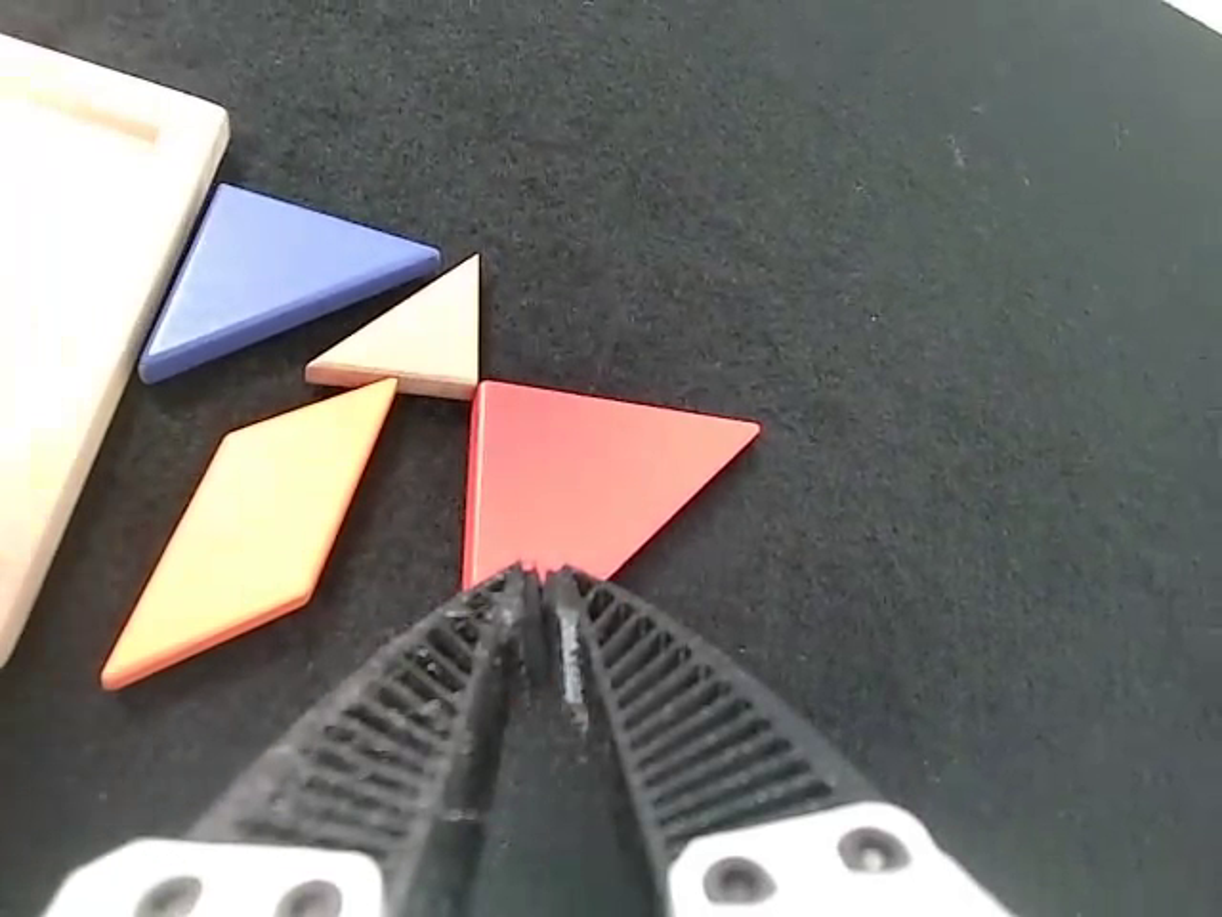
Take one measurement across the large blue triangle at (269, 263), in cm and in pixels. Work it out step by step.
Real size ≈ 3.2 cm
Edges: (239, 187), (294, 327)
Apparent size = √((294 - 239)² + (327 - 187)²) = 150 px
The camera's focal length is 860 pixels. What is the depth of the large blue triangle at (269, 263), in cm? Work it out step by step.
Distance from the camera = focal length · real size / apparent size = 860 · 3.2 / 150 = 18.3 cm
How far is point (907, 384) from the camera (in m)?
0.228
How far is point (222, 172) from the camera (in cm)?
18.6
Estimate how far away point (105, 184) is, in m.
0.173
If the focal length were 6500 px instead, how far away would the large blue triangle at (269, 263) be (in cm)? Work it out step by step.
Distance from the camera = focal length · real size / apparent size = 6500 · 3.2 / 150 = 138.7 cm
